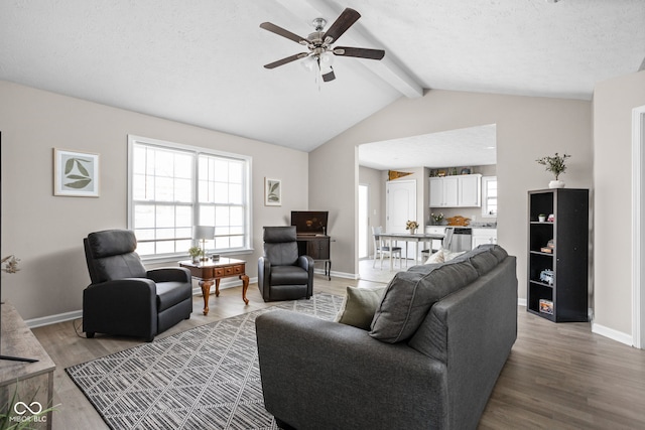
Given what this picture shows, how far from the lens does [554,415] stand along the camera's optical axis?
2154 mm

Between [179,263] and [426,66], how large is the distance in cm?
397

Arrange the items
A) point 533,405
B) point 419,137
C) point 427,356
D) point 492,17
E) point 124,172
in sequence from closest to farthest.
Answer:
point 427,356, point 533,405, point 492,17, point 124,172, point 419,137

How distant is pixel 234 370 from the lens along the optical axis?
8.99 ft

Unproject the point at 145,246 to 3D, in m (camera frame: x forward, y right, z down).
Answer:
(4.70, -2.34, 0.41)

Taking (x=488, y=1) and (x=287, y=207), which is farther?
(x=287, y=207)

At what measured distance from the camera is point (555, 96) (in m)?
4.29

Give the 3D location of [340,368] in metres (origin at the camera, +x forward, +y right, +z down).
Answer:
(1.71, 0.08, 0.74)

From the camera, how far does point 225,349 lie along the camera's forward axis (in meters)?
3.12

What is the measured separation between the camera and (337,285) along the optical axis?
19.1 ft

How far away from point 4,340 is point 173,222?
3.01 metres

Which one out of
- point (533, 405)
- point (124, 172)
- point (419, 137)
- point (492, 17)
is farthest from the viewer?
point (419, 137)

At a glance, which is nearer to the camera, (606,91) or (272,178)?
(606,91)

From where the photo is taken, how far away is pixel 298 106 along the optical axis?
529 cm

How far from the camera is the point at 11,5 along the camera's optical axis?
9.04 feet

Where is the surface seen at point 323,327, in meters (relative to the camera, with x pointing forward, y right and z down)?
(1.85, 0.00, 0.59)

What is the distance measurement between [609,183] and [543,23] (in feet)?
5.68

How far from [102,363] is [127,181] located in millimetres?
2334

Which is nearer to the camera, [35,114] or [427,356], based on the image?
[427,356]

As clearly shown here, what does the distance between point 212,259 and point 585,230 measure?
174 inches

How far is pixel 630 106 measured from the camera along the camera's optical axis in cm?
326

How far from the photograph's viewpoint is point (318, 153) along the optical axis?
685 cm

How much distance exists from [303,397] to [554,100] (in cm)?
454
